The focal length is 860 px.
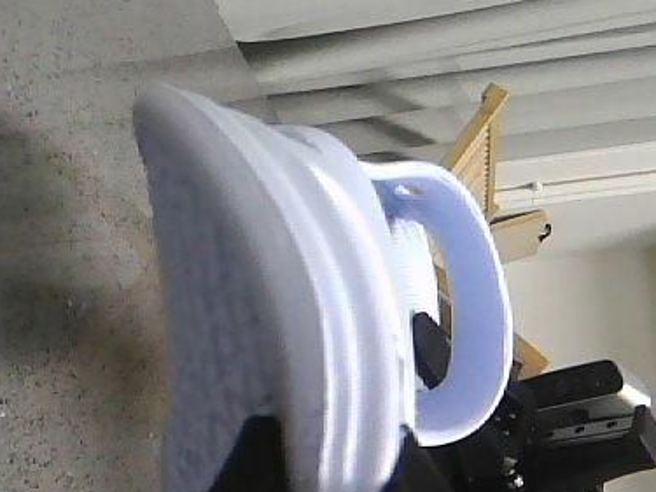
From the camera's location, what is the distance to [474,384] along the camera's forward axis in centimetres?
26.0

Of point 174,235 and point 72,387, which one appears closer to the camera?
point 174,235

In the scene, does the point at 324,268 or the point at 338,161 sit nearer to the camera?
the point at 324,268

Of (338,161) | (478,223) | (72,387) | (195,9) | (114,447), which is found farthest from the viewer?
(195,9)

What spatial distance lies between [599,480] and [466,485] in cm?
5.7

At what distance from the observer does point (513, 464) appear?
1.264ft

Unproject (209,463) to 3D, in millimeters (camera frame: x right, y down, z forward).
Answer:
(-20, 36, 145)

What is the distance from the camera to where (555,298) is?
1.915 m

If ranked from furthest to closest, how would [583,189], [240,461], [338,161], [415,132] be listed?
[583,189]
[415,132]
[338,161]
[240,461]

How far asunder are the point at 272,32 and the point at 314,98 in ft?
0.623

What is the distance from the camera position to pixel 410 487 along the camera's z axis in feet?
0.311

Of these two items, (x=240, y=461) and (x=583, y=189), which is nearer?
(x=240, y=461)

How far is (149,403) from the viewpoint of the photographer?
538 mm

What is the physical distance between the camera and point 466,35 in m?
0.942

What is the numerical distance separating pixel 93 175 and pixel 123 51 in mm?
109

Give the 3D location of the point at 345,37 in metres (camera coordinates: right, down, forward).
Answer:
(0.019, -0.230, 0.951)

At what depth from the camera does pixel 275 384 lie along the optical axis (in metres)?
0.103

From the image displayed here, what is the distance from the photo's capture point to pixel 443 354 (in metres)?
0.384

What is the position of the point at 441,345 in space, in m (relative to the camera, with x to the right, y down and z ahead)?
(0.051, 0.045, 0.386)

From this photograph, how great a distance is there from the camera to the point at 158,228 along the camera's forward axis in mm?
149

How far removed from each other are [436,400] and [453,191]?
6.5cm

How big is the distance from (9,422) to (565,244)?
156.6 cm

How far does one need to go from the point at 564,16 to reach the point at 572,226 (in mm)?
827
